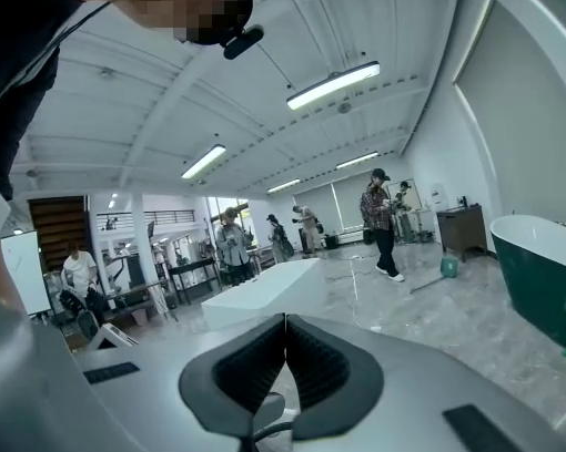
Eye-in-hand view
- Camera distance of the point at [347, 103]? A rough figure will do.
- It's about 6 ft away.
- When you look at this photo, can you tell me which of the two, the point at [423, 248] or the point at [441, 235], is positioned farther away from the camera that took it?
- Looks like the point at [423, 248].
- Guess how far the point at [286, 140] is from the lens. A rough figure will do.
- Looks like 10 ft.
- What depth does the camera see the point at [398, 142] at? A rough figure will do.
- Looks like 13 ft.
